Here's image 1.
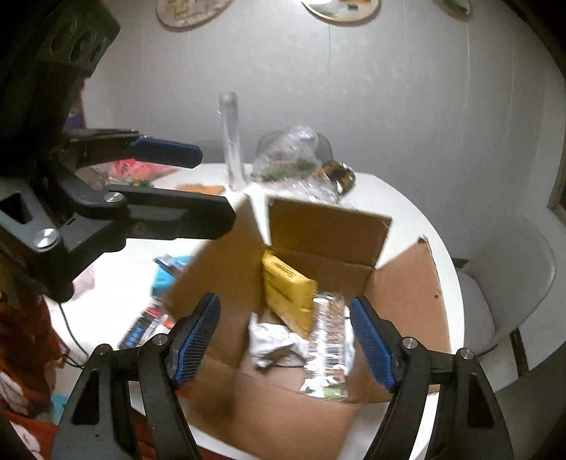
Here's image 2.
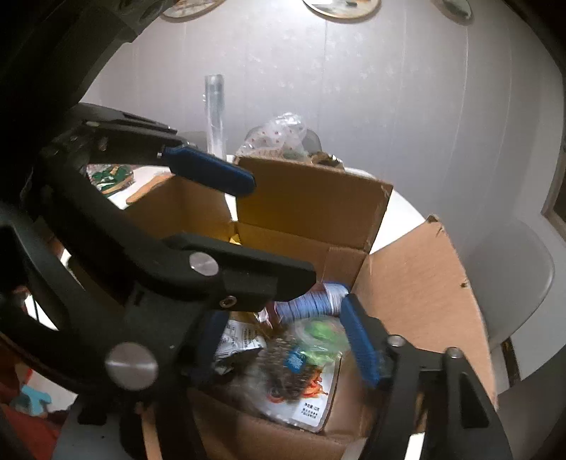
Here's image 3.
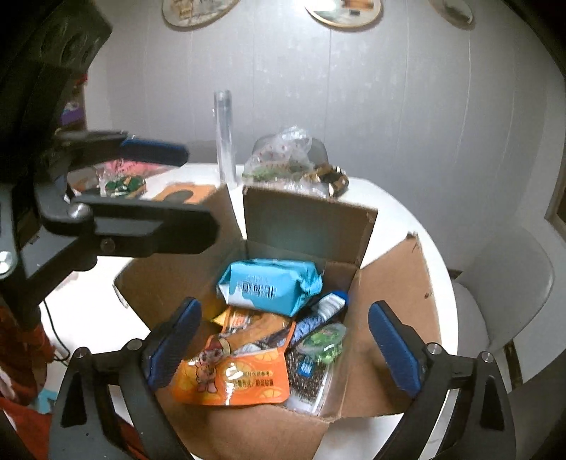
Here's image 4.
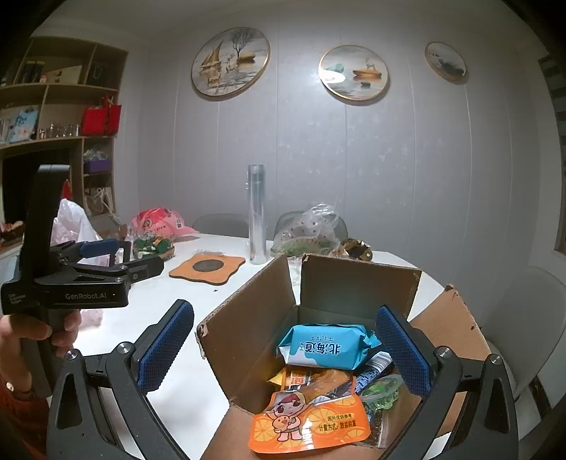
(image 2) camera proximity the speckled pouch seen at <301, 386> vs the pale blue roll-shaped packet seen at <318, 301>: The speckled pouch.
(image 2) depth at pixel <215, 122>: 489 mm.
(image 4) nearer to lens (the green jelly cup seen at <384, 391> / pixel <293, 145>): The green jelly cup seen at <384, 391>.
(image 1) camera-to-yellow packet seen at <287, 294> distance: 226 mm.
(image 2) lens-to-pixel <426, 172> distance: 1019 mm.
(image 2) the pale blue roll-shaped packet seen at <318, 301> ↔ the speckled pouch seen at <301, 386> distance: 69 mm.
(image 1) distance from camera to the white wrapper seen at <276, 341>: 222 mm.
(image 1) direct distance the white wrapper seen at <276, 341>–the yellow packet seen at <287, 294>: 56 mm.
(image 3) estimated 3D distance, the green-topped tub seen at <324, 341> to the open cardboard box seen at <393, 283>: 77 mm.
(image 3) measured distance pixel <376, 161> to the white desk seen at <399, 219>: 689 mm.
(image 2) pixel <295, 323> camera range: 151 mm.
